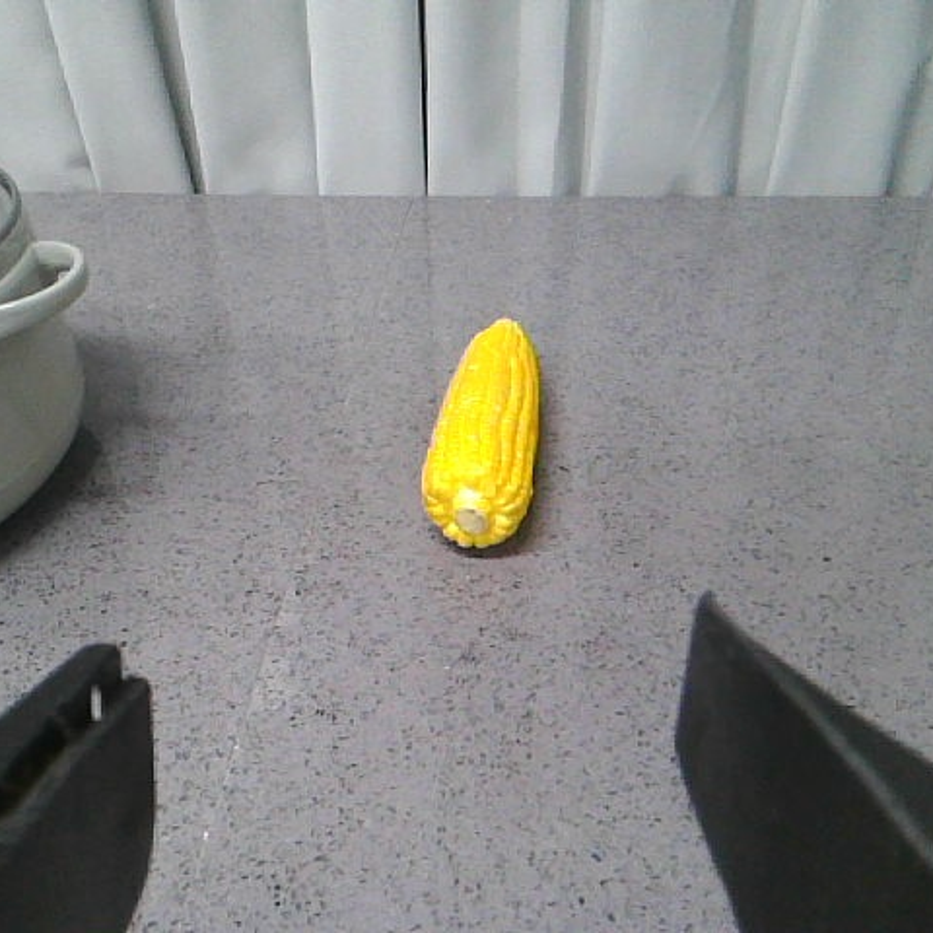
How far should I advance the hand so its fingertips are level with the yellow corn in inches? Number only.

11.7

The yellow corn right of the gripper?

yes

